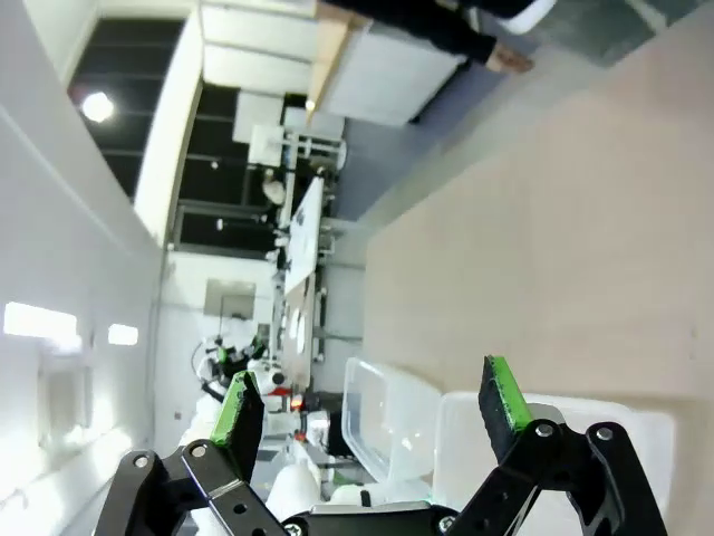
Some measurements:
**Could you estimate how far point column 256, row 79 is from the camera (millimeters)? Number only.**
4805

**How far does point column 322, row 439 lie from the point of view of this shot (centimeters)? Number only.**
202.2

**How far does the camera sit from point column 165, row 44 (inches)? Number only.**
155.5

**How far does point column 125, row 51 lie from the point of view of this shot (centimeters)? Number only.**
380.9

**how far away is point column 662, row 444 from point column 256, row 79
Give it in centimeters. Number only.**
552.7

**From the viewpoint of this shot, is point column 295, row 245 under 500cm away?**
yes

